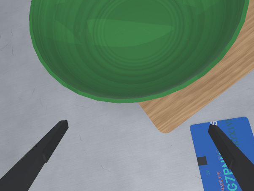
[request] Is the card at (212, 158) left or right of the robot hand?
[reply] right
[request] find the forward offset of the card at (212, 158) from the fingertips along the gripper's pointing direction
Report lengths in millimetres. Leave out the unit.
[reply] 28
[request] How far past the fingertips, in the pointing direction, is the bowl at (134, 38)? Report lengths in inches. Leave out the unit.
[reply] 4.4
